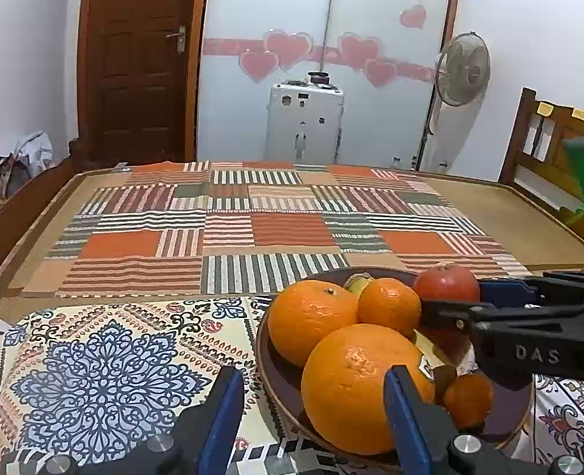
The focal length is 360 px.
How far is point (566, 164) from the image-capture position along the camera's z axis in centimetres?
119.6

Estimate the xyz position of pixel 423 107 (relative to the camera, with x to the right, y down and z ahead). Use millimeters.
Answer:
(847, -880, 2158)

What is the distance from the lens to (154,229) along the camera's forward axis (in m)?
0.80

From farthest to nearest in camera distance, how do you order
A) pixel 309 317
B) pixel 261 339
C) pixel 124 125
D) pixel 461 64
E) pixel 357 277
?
pixel 124 125 → pixel 461 64 → pixel 357 277 → pixel 261 339 → pixel 309 317

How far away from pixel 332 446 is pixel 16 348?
0.863ft

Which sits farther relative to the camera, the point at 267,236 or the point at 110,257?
the point at 267,236

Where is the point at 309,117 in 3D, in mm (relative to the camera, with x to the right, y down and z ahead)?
(78, -596, 1713)

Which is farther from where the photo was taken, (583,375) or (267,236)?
(267,236)

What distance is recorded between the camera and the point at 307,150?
1795 millimetres

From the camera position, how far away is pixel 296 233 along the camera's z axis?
0.83 metres

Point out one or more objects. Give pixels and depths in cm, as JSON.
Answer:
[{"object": "patterned cloth", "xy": [92, 373], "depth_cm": 21.3}, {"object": "striped patchwork mat", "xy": [269, 222], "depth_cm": 86.9}, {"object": "wide wooden bed", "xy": [22, 233], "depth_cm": 71.9}]

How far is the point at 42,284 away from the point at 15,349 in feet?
1.45

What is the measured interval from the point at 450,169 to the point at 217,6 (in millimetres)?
1715

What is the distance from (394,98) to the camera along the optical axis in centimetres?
210.6

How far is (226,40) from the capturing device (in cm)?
180.3

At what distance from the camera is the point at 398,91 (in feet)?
6.85

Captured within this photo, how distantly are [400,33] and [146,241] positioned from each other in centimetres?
198.5

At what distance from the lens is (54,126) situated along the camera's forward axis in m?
2.05
